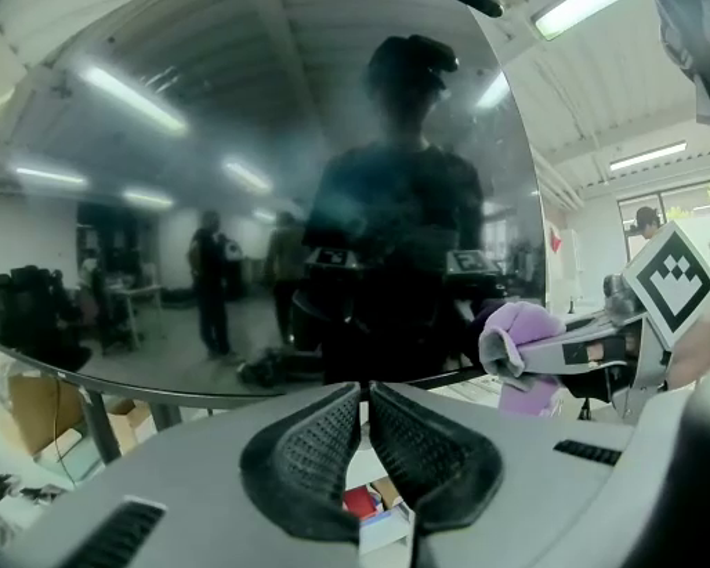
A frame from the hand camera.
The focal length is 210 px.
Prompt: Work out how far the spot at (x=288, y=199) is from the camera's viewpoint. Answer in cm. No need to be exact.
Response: 17

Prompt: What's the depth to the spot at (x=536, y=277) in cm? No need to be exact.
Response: 22

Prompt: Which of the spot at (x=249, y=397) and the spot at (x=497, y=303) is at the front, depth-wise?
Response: spot at (x=249, y=397)

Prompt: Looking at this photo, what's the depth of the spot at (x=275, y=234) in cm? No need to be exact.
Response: 17

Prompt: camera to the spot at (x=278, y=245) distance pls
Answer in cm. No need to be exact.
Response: 17

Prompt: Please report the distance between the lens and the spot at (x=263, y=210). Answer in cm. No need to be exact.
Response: 16

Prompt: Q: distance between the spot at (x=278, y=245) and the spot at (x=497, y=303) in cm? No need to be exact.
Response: 23

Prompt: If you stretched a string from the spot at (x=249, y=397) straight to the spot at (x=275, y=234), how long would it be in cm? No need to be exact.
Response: 15

